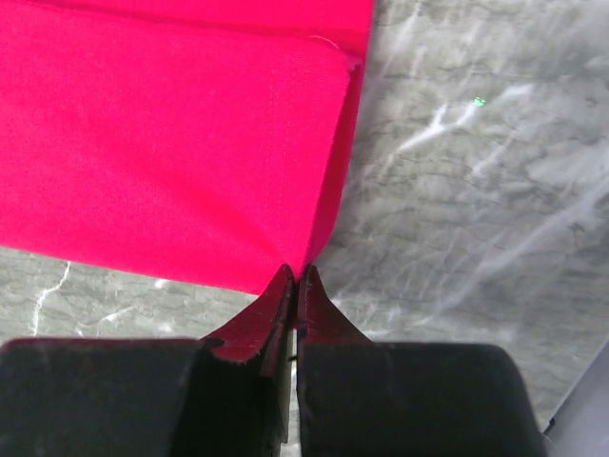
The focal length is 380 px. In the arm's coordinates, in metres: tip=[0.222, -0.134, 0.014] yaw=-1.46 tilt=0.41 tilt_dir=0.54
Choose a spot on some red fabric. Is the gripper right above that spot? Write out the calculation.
Red fabric: at (176, 133)
Where the gripper would land: (301, 266)
Gap right in the image ≈ -0.045 m
Gap up in the image ≈ 0.052 m
Image right, in the arm's axes = (cos(yaw), sin(yaw)) = (cos(-1.46), sin(-1.46)) = (0.111, -0.994)
Image up, in the arm's axes = (-sin(yaw), cos(yaw)) = (0.994, 0.111)
Move = gap right × image right + gap up × image up = -0.045 × (0.111, -0.994) + 0.052 × (0.994, 0.111) = (0.047, 0.051) m
New position = tip + move = (0.222, -0.134) + (0.047, 0.051) = (0.269, -0.083) m
Distance to move = √(0.047² + 0.051²) = 0.069 m
Lined up (within 0.02 m)? 0.069 ≥ 0.02, so no
